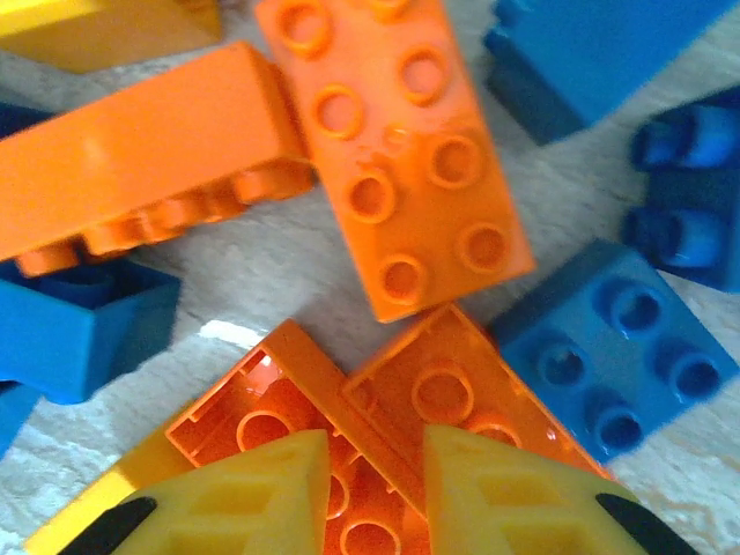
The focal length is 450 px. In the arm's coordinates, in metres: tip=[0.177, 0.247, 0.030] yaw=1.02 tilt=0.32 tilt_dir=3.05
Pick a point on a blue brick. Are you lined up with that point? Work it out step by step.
Blue brick: at (607, 346)
Where the gripper would land: (378, 442)
Gap right in the image ≈ 0.044 m
Gap up in the image ≈ 0.024 m
Image right, in the arm's axes = (cos(yaw), sin(yaw)) = (cos(1.02), sin(1.02)) = (0.523, 0.852)
Image up, in the arm's axes = (-sin(yaw), cos(yaw)) = (-0.852, 0.523)
Move = gap right × image right + gap up × image up = 0.044 × (0.523, 0.852) + 0.024 × (-0.852, 0.523) = (0.003, 0.050) m
Target = tip + move = (0.177, 0.247) + (0.003, 0.050) = (0.180, 0.297) m
Distance to move = √(0.003² + 0.050²) = 0.050 m
Lined up (within 0.02 m)? 0.050 ≥ 0.02, so no
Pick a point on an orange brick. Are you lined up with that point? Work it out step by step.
Orange brick: at (374, 68)
Where the gripper would land: (378, 442)
Gap right in the image ≈ 0.002 m
Gap up in the image ≈ 0.074 m
Image right, in the arm's axes = (cos(yaw), sin(yaw)) = (cos(1.02), sin(1.02)) = (0.523, 0.852)
Image up, in the arm's axes = (-sin(yaw), cos(yaw)) = (-0.852, 0.523)
Move = gap right × image right + gap up × image up = 0.002 × (0.523, 0.852) + 0.074 × (-0.852, 0.523) = (-0.062, 0.040) m
Target = tip + move = (0.177, 0.247) + (-0.062, 0.040) = (0.115, 0.287) m
Distance to move = √((-0.062)² + 0.040²) = 0.074 m
Lined up (within 0.02 m)? 0.074 ≥ 0.02, so no
